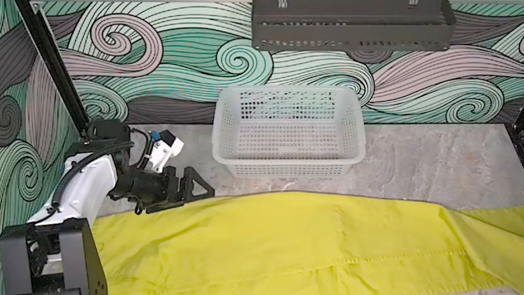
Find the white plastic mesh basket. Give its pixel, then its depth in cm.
(263, 132), 121.4 cm
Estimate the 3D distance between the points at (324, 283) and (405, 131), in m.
0.511
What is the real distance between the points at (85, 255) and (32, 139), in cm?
64.7
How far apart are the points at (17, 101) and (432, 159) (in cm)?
97.0
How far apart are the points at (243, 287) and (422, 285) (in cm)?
36.5
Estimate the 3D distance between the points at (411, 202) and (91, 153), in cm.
72.6
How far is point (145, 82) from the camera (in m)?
1.168
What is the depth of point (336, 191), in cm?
109.8
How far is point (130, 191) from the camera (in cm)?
79.5
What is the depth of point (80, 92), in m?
1.195
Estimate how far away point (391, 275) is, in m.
0.959
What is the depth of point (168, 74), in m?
1.163
